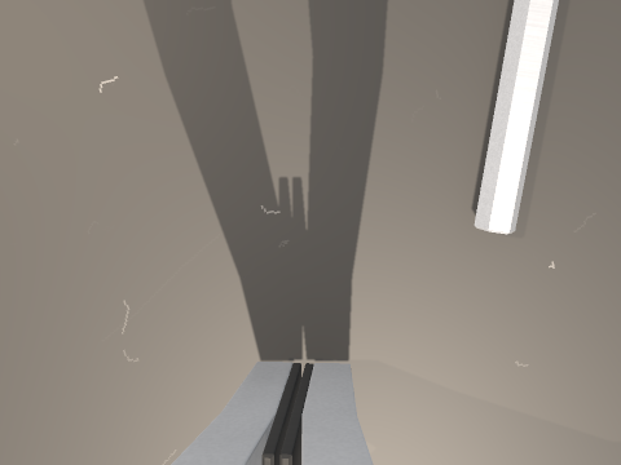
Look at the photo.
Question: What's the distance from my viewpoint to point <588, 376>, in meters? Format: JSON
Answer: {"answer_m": 0.146}

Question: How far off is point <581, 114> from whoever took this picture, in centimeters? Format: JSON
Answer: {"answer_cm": 13.6}

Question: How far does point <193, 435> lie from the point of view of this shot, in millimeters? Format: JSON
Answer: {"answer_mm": 155}

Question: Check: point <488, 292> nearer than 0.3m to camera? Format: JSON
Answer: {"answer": true}

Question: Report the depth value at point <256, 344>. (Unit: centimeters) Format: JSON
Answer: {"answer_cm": 15.0}

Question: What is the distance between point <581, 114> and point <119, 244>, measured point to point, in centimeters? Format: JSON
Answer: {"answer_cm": 11.4}

